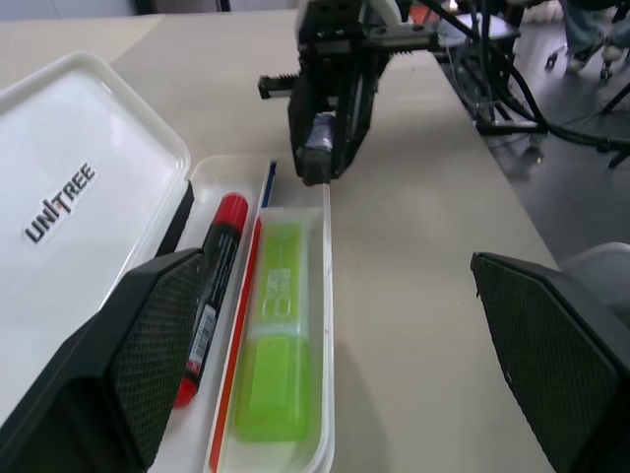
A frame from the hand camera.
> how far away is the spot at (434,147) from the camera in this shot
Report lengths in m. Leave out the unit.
0.282
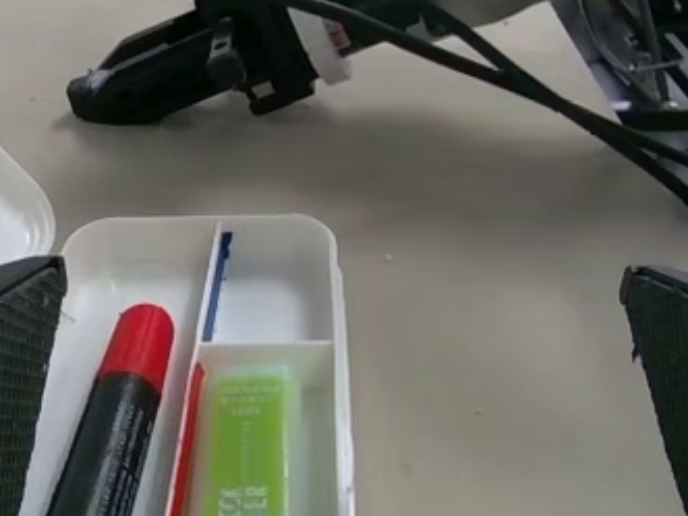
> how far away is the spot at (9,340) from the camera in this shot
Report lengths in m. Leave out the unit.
0.082
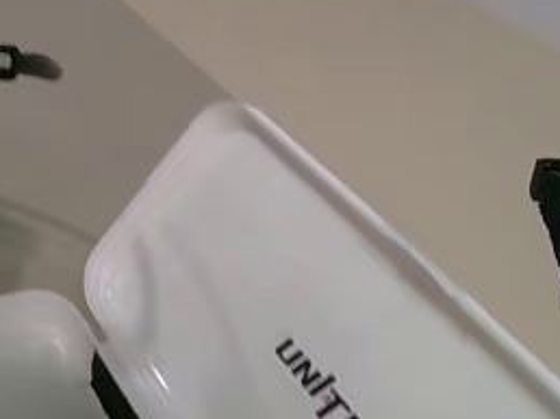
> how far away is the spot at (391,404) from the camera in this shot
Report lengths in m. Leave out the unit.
0.224
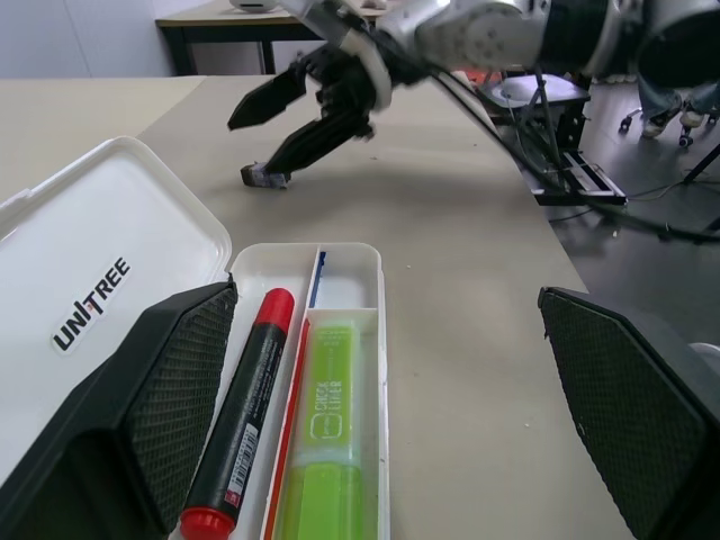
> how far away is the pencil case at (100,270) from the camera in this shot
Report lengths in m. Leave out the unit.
0.184
